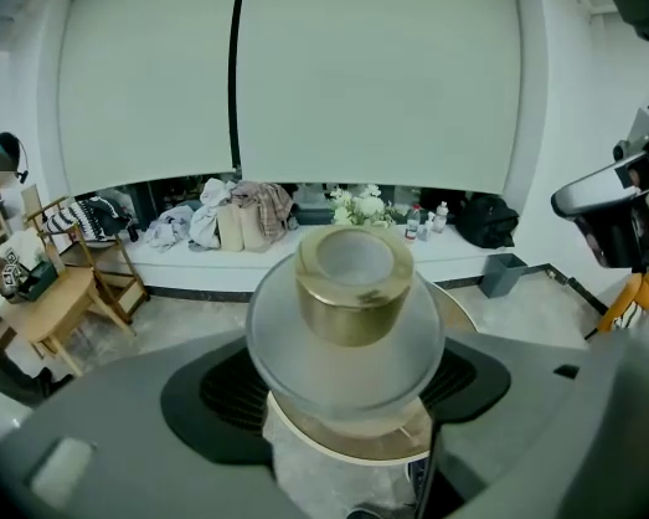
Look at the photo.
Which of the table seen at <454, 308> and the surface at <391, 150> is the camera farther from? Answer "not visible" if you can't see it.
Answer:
the surface at <391, 150>
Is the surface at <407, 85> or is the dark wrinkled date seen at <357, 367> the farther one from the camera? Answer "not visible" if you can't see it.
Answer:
not visible
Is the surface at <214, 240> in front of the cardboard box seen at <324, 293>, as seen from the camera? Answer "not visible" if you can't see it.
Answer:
not visible
